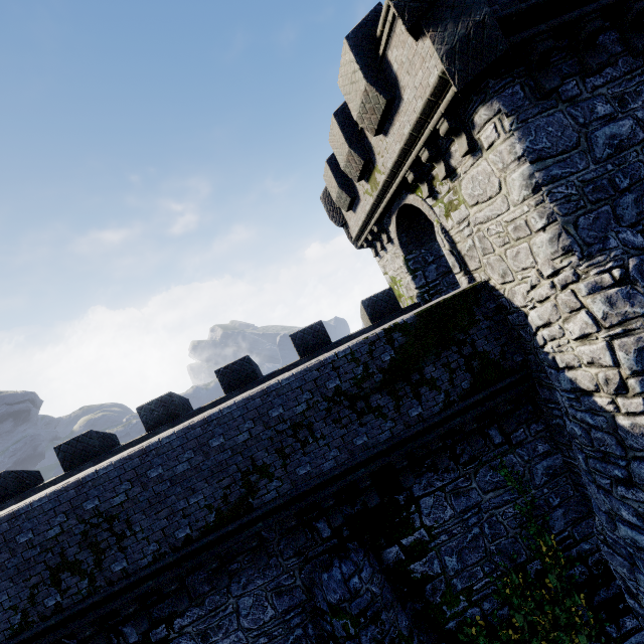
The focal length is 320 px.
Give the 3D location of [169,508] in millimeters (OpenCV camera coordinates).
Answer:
(-3447, 4221, 7281)

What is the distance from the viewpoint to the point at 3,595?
6930mm

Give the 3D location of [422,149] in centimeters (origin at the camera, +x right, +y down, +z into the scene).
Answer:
(239, -412, 768)

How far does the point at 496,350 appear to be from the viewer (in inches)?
318

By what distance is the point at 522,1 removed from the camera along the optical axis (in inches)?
208

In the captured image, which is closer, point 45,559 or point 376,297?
point 45,559

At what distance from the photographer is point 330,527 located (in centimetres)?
798

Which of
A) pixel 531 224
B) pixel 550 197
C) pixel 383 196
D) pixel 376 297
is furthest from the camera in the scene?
pixel 376 297

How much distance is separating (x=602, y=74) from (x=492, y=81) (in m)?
2.04

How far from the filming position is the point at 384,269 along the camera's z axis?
14.7 meters

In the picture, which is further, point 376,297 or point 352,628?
point 376,297

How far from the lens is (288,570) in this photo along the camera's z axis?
25.7 feet

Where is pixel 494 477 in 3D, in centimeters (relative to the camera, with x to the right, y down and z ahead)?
(448, 404, 836)

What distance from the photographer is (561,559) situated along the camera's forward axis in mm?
8281

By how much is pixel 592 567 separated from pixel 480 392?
5586 mm

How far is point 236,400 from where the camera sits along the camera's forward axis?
7.57m

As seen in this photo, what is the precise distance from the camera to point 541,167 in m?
5.72

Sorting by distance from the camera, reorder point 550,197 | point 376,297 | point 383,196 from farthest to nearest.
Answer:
1. point 376,297
2. point 383,196
3. point 550,197

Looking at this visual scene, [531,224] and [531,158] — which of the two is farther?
[531,224]

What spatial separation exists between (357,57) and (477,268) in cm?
578

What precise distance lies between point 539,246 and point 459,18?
163 inches

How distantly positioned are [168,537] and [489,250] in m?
9.88

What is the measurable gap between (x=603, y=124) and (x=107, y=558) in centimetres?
1324
